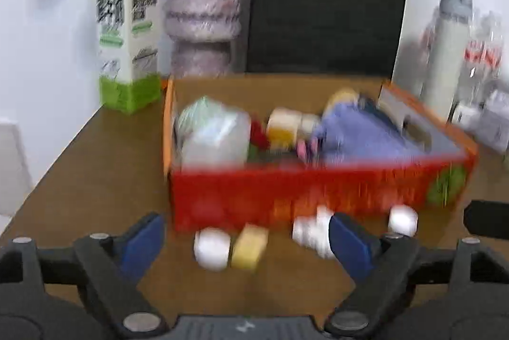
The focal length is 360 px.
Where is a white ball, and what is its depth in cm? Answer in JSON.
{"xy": [211, 249], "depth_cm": 27.4}
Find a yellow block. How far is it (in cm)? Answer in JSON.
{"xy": [249, 247], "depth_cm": 28.2}
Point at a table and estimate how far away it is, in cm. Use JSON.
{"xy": [95, 165], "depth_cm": 38.8}
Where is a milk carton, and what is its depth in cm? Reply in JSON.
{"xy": [128, 34], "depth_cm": 45.9}
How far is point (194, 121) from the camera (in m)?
0.406
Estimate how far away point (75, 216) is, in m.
0.309
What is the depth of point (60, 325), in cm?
5.2
